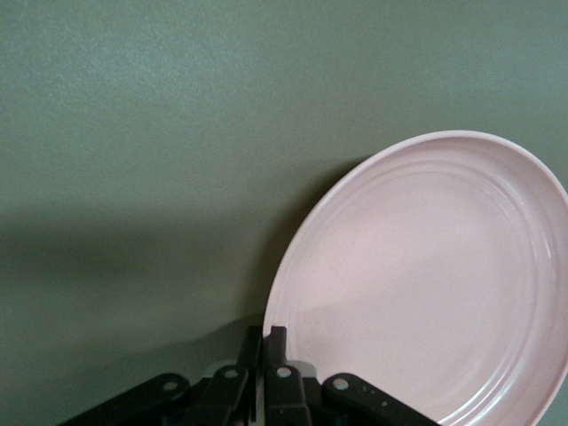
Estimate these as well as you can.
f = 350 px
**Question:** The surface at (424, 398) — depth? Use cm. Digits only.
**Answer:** 20

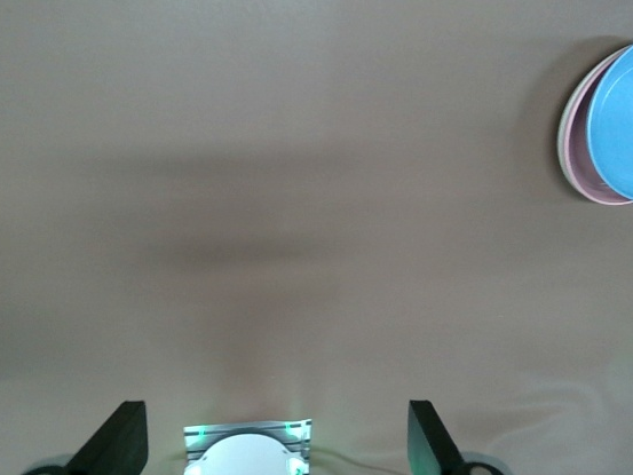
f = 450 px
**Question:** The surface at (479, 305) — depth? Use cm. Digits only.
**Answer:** 66

